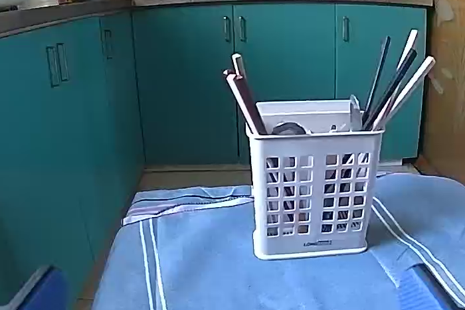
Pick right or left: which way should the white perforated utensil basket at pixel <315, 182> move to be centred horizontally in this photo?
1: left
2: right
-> 1
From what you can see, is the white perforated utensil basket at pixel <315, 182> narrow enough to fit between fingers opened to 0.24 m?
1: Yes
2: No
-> 1
